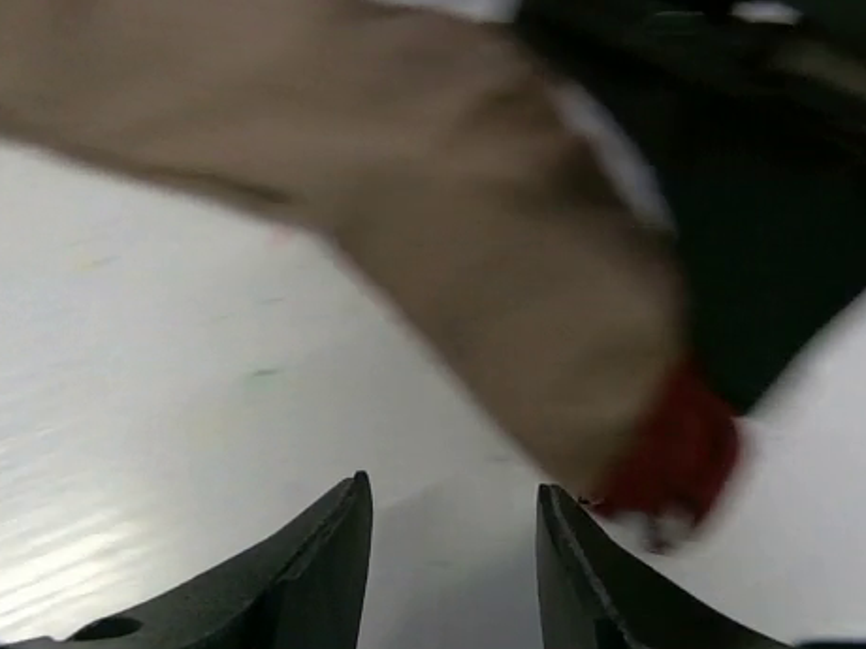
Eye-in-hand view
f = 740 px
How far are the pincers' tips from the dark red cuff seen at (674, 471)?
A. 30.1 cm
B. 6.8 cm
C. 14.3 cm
B
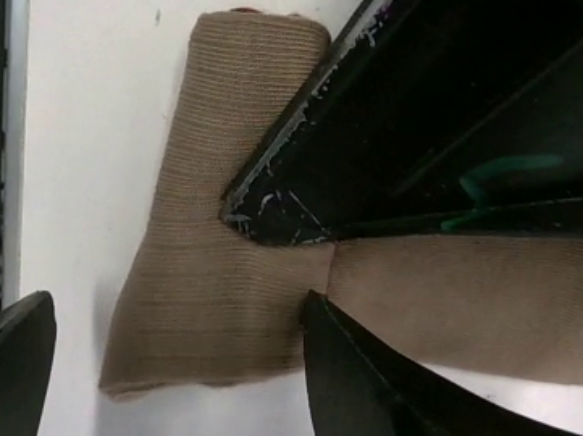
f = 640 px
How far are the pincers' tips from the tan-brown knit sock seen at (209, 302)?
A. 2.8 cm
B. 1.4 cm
B
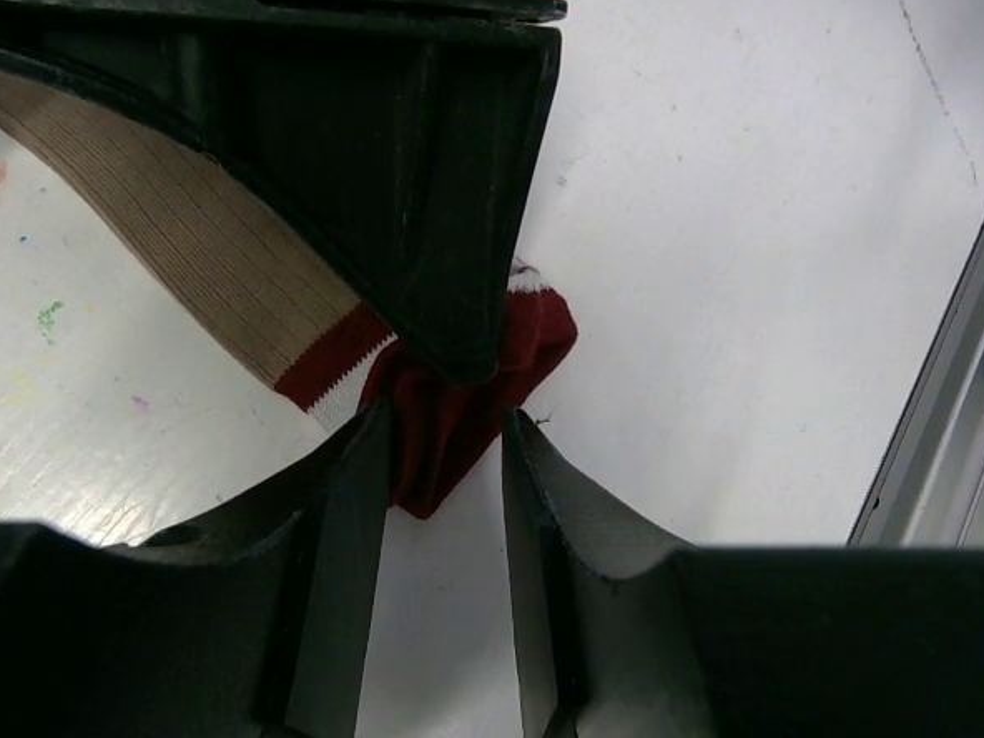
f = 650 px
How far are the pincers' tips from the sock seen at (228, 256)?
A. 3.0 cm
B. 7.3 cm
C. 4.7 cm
B
